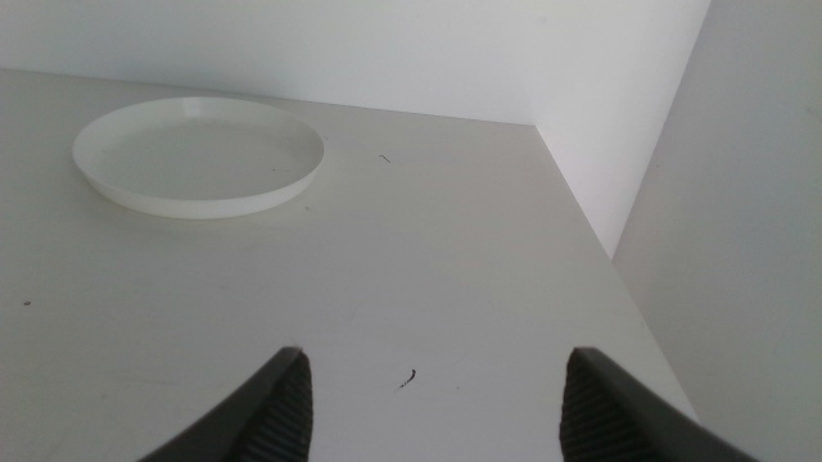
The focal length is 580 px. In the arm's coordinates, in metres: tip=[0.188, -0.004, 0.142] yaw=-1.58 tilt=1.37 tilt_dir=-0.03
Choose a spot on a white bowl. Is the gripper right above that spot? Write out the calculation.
White bowl: pixel (186, 158)
Spot straight below the gripper: below the image
Error right in the image ≈ -0.177 m
Error up in the image ≈ 0.353 m
Image right, in the arm's axes = (cos(yaw), sin(yaw)) = (cos(-1.58), sin(-1.58)) = (-0.009, -1.000)
Image up, in the arm's axes = (-sin(yaw), cos(yaw)) = (1.000, -0.009)
Move = error right × image right + error up × image up = -0.177 × (-0.009, -1.000) + 0.353 × (1.000, -0.009) = (0.355, 0.174) m
Target = tip + move = (0.188, -0.004) + (0.355, 0.174) = (0.543, 0.170) m
Distance to move = √(0.355² + 0.174²) = 0.395 m
Lined up (within 0.02 m)? 0.395 ≥ 0.02, so no
